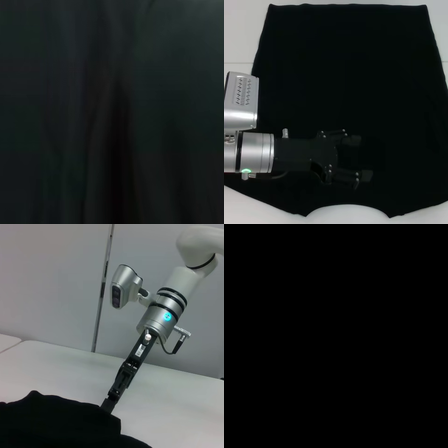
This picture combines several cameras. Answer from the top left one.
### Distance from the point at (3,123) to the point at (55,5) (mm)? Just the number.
90

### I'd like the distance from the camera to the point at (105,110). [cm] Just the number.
27

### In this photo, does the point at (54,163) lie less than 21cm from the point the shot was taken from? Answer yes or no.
no

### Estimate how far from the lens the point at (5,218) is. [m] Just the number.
0.29

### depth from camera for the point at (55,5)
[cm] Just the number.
31

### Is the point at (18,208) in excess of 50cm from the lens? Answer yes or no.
no

